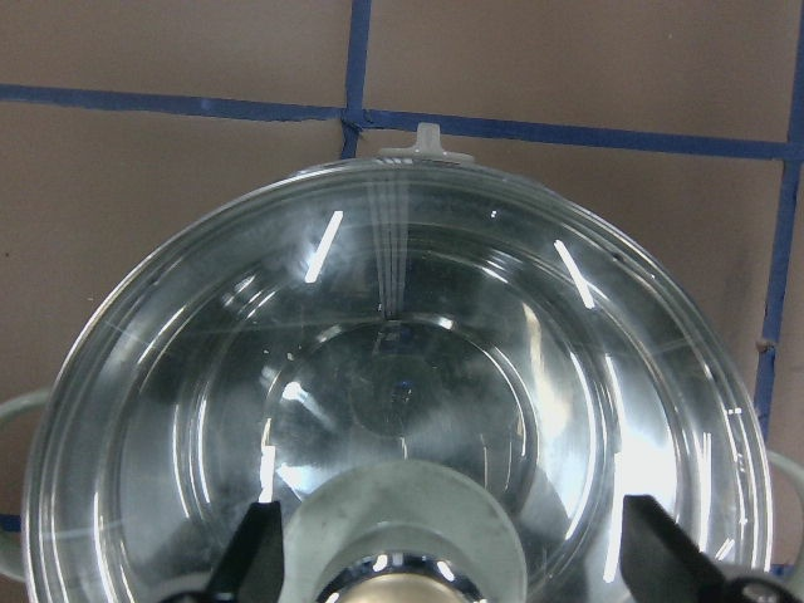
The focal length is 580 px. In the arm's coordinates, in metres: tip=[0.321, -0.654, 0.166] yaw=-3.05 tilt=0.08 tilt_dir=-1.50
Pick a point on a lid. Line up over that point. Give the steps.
Lid: at (392, 308)
Going straight down, the gripper lands at: (448, 515)
Offset right in the image ≈ -0.017 m
Offset up in the image ≈ 0.054 m
Image right, in the arm's axes = (cos(yaw), sin(yaw)) = (cos(-3.05), sin(-3.05)) = (-0.996, -0.091)
Image up, in the arm's axes = (-sin(yaw), cos(yaw)) = (0.091, -0.996)
Move = offset right · image right + offset up · image up = -0.017 · (-0.996, -0.091) + 0.054 · (0.091, -0.996) = (0.022, -0.052) m
New position = tip + move = (0.321, -0.654) + (0.022, -0.052) = (0.343, -0.706) m
Distance to move = √(0.022² + (-0.052)²) = 0.056 m
Lined up before the move (within 0.02 m)? 0.056 ≥ 0.02, so no
